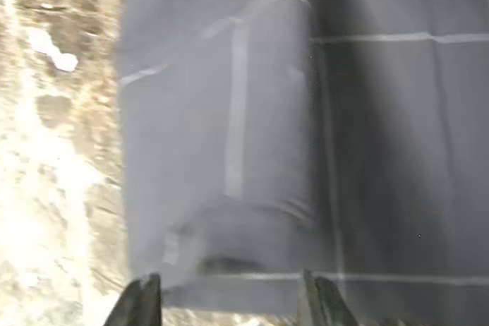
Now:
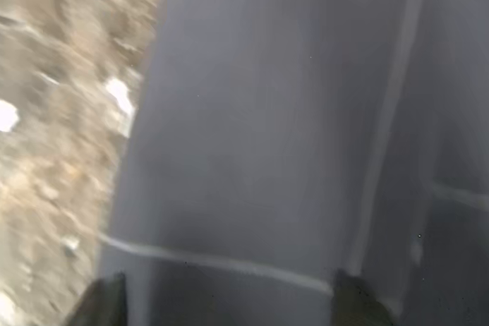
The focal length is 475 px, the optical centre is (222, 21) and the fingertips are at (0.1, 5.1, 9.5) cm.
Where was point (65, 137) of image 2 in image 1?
[106, 65]
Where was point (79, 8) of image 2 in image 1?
out of view
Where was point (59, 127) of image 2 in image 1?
[102, 60]
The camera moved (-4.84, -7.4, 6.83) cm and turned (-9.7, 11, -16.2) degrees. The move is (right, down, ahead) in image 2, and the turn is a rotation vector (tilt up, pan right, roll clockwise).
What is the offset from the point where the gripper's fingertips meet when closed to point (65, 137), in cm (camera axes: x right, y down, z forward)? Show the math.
In image 1: (106, 65)
Lens distortion: small
Corrected for the turn = (106, 65) rotated by (9.7, -11, 16.2) degrees = (7, -65)
Parallax in y = -65 - 137 = -202 px
Pixels from centre = -65 - 21 = -86 px
Depth = (focal length · move down - pixels from centre · move ahead) / parallax = (475 · (-7.4) - (-86) · 6.83) / (-202) = (-3515 - (-587.38)) / (-202) = -2927.62 / (-202) = 14.5 cm
Right of the camera ≈ -4.8 cm
Down from the camera ≈ 3.3 cm
Offset = (right, down, depth) - fingertips = (-4.8, 3.3, 14.5) - (0.1, 5.1, 9.5) = (-4.9, -1.8, 5.0) cm
Would the fingertips close on that exact spot? no
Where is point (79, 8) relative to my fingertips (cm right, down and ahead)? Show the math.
In image 1: out of view, so can't triangulate
Depth by eye ≈ 15.4 cm
Right of the camera = (x - centre x) · depth / focal length = (79 - 222) · 15.4 / 475 = -4.6 cm
Down from the camera = (y - centre y) · depth / focal length = (8 - 21) · 15.4 / 475 = -0.4 cm
Offset = (right, down, depth) - fingertips = (-4.6, -0.4, 15.4) - (0.1, 5.1, 9.5) = (-4.7, -5.5, 5.9) cm
Would the fingertips close on that exact spot? no
